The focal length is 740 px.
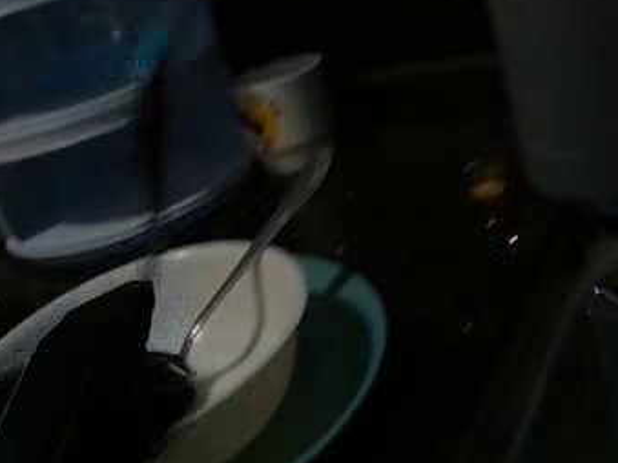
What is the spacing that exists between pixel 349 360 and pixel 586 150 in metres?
0.188

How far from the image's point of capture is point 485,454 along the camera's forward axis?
0.300 metres

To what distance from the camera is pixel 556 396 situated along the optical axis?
34.9 centimetres

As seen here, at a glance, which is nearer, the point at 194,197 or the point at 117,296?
the point at 117,296

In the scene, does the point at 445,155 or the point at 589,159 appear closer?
the point at 589,159

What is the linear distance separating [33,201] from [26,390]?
580mm

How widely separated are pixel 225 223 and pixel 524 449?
314mm

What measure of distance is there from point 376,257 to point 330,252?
3.5 centimetres

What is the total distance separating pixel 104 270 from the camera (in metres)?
0.555

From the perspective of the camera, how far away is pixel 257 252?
0.364 metres

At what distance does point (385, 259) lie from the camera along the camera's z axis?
429 millimetres

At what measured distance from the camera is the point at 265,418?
0.967 ft

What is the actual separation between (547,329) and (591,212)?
10.8cm

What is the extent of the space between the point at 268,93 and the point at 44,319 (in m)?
0.289

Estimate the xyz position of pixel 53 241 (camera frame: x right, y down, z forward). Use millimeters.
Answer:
(-207, 7, 595)

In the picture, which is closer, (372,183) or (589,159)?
(589,159)

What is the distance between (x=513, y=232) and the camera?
0.416 metres

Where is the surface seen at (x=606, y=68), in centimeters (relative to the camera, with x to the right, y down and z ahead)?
(15.5, -8.5, 37.6)

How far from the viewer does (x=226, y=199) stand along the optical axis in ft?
1.996

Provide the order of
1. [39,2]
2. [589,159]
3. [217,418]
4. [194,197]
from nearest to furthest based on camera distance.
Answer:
[217,418], [589,159], [39,2], [194,197]

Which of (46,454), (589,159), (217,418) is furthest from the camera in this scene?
(589,159)

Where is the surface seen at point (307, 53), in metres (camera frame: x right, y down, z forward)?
(-0.002, -0.159, 0.647)

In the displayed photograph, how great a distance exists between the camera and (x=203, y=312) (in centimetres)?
36.5
